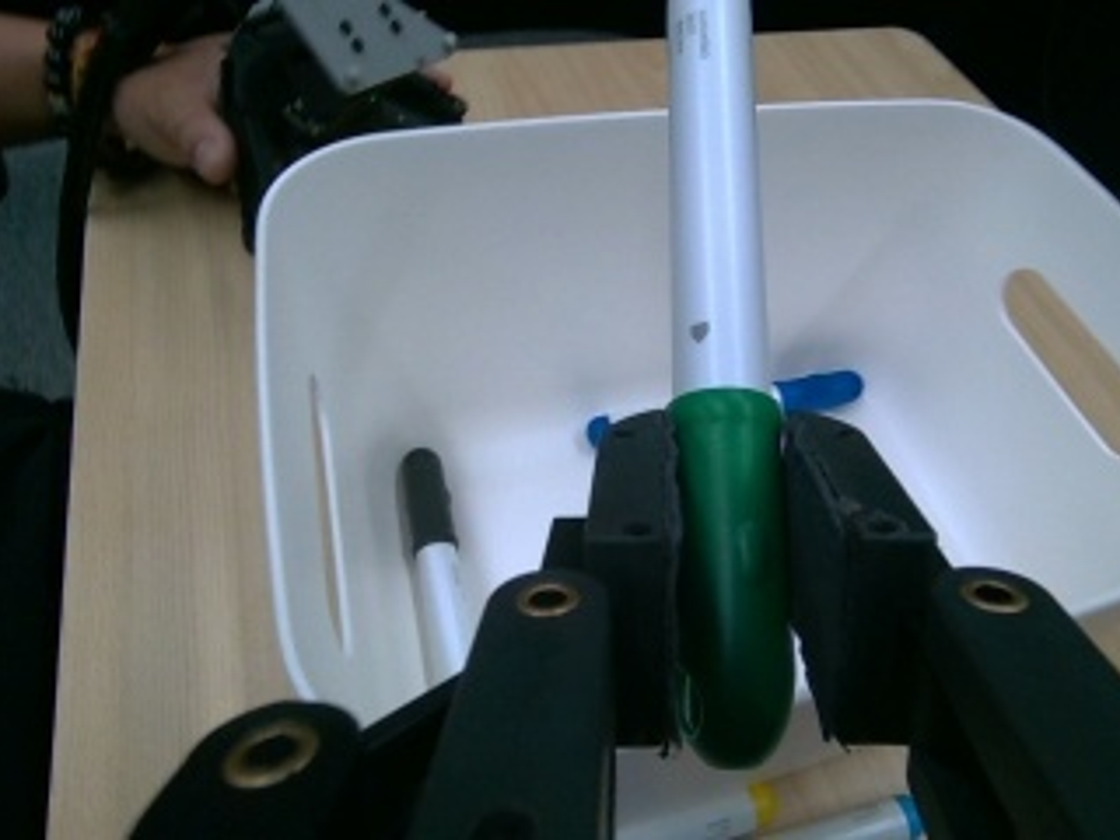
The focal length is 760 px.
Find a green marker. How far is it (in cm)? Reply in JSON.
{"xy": [719, 299], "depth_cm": 11.2}
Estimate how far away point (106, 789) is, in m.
0.238
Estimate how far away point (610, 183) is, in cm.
25.4
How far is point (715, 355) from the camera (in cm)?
10.7
